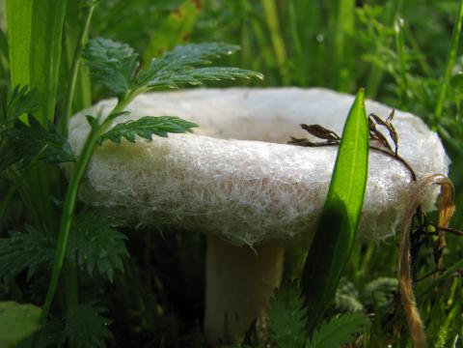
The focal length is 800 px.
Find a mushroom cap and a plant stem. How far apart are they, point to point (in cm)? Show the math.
Mushroom cap: pixel (249, 163), depth ≈ 16.4 cm
Plant stem: pixel (73, 201), depth ≈ 15.6 cm
Offset across the image ≈ 3.5 cm
Depth offset = 16.4 - 15.6 = 0.8 cm
Distance = √(offset across the image² + depth offset²) = √(3.5² + 0.8²) = 3.6 cm
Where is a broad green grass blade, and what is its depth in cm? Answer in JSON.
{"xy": [338, 217], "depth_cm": 16.5}
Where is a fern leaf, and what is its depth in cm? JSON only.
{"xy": [161, 69], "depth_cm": 17.7}
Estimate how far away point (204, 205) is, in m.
0.162
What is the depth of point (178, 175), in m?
0.165
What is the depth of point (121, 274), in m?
0.217
